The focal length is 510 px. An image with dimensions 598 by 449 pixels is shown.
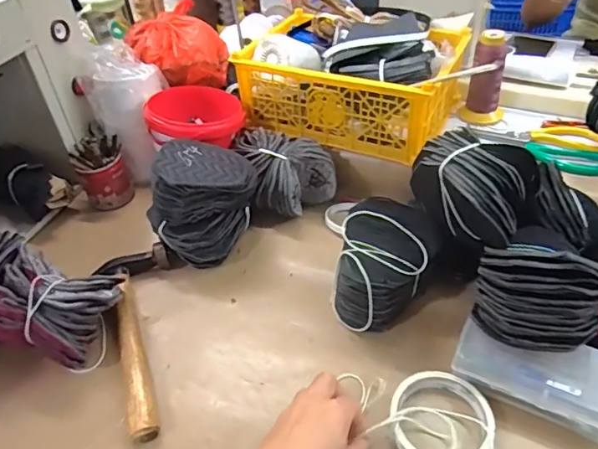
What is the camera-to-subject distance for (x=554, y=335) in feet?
1.45

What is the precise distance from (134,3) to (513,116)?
697 mm

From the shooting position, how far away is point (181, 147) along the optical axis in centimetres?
60.1

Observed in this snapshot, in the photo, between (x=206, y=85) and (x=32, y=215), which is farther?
(x=206, y=85)

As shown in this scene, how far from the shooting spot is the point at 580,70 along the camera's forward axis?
73.9cm

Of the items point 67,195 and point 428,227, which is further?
point 67,195

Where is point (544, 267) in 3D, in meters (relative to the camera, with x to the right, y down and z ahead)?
(0.201, 0.035, 0.416)

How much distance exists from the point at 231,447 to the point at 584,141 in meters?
0.56

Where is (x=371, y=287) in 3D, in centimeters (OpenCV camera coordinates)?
(7.1, 6.2, 49.6)

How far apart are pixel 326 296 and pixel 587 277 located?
0.913 feet

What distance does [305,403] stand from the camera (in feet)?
1.39

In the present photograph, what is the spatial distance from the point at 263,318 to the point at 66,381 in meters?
0.21

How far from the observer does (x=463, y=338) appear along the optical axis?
48.7 centimetres

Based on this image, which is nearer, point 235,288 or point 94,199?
point 235,288

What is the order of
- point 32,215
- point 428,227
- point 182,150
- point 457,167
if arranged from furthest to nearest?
point 32,215 → point 182,150 → point 428,227 → point 457,167

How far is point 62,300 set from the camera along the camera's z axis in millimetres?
502

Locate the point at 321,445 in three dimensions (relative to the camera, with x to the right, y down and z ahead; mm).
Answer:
(17, 170, 389)

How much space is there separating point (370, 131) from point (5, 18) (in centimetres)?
45.2

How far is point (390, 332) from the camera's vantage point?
0.55m

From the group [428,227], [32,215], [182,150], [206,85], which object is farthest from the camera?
[206,85]

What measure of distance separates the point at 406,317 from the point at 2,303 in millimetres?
411

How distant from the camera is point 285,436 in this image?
0.39 metres

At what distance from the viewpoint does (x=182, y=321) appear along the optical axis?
1.916ft
